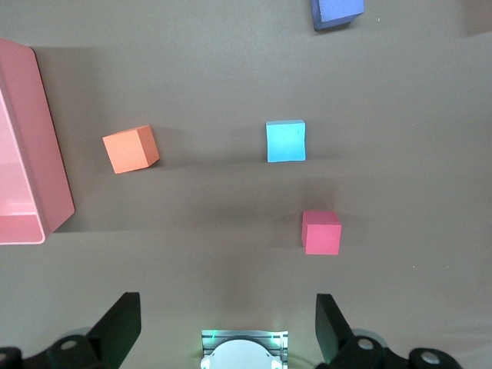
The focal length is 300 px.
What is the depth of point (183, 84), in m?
0.50
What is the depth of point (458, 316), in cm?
63.3
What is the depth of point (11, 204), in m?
0.58
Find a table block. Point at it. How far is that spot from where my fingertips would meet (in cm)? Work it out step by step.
Where the fingertips would meet: at (229, 300), depth ≈ 16.4 cm
Table block: at (286, 145), depth ≈ 46.5 cm
Ahead = object depth − fingertip depth = 46.5 − 16.4 = 30.1 cm
Right of the fingertips ≈ 6.9 cm
Down from the fingertips ≈ -12.8 cm
Total distance = √(ahead² + right² + down²) = √(30.1² + 6.9² + (-12.8)²) = 33.4 cm
